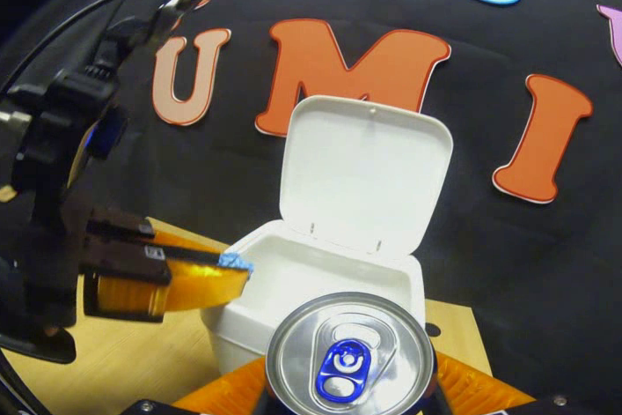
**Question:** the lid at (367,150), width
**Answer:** 192 millimetres

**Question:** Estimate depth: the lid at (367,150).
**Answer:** 307 millimetres

